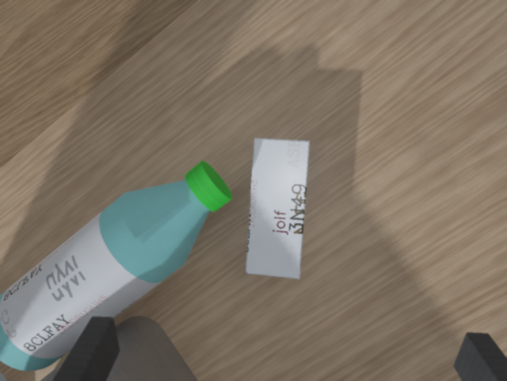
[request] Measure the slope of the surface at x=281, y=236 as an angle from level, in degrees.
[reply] 0 degrees
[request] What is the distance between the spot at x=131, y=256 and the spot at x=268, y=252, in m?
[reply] 0.08 m
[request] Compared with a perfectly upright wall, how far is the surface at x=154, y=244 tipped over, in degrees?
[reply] 56 degrees
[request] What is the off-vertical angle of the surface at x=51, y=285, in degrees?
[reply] 75 degrees
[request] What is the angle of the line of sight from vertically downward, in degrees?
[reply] 8 degrees
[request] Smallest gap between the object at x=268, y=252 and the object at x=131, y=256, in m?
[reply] 0.01 m
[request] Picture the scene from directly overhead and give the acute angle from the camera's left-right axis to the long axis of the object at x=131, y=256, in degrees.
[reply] 38 degrees
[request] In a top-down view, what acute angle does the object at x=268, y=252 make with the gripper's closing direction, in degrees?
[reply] 88 degrees
